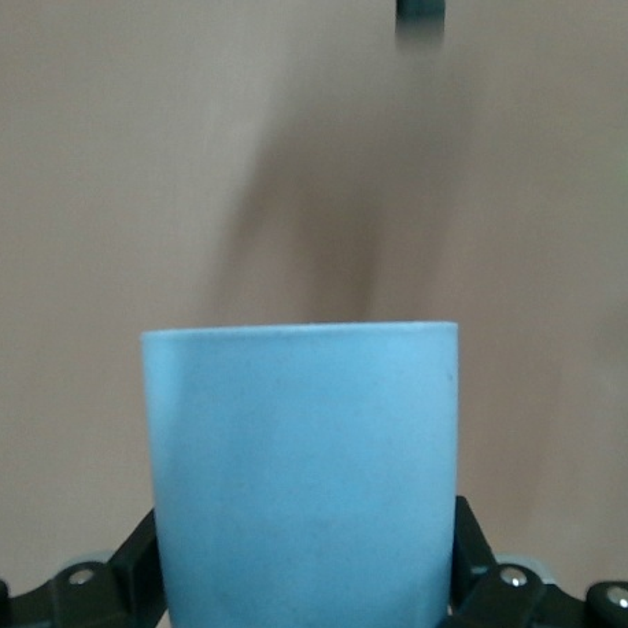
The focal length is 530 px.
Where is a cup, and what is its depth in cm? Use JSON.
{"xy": [302, 439], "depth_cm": 9.9}
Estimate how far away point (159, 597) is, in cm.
13.2
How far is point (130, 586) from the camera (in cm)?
11.7
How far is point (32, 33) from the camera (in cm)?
52.8
